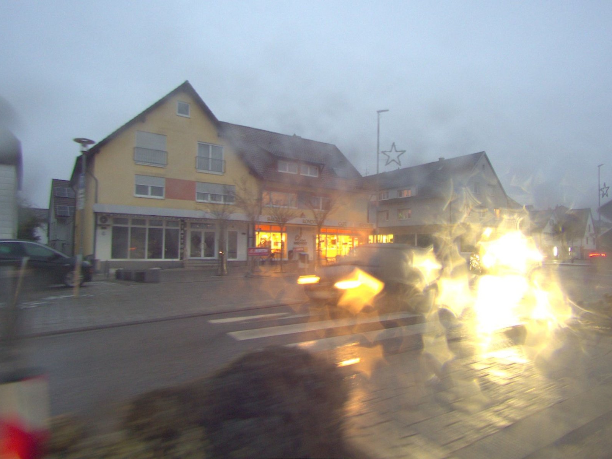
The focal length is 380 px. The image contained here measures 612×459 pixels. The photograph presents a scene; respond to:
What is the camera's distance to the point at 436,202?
148ft

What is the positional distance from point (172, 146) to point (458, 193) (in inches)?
1255

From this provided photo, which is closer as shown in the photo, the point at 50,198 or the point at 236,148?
the point at 236,148

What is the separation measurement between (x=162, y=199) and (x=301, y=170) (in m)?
12.3

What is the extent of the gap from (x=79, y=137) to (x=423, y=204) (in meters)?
39.6

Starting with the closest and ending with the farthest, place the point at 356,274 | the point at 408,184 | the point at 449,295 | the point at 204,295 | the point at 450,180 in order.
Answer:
the point at 356,274 < the point at 204,295 < the point at 449,295 < the point at 450,180 < the point at 408,184

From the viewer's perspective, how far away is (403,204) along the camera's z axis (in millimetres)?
49458

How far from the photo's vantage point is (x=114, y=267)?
19813 millimetres

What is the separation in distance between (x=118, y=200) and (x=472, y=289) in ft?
71.4

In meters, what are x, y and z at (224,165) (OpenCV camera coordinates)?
(-6.14, -4.59, 28.35)

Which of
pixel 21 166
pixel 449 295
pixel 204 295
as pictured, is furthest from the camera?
pixel 21 166

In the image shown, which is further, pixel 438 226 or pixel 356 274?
pixel 438 226

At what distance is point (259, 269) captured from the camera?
15617 mm

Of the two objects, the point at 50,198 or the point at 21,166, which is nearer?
the point at 21,166

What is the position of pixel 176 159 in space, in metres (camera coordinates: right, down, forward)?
(-9.05, -4.73, 26.38)

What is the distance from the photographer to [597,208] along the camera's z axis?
667 centimetres

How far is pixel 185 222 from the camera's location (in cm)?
2720

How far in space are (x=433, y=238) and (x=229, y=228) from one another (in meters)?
25.4

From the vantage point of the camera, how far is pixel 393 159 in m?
20.0

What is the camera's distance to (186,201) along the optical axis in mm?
26682

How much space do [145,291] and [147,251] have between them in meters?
17.9

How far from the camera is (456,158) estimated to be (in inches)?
1887

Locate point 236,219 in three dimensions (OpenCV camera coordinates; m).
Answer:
(-5.29, -0.75, 28.86)
